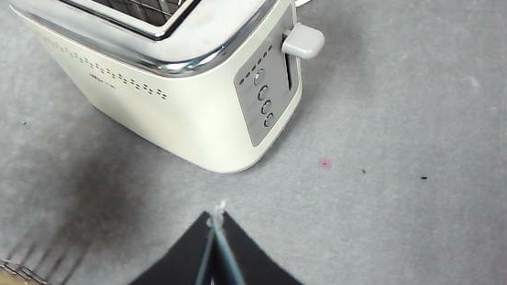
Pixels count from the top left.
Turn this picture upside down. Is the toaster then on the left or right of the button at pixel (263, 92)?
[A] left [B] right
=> B
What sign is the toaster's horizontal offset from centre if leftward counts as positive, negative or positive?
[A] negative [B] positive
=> B
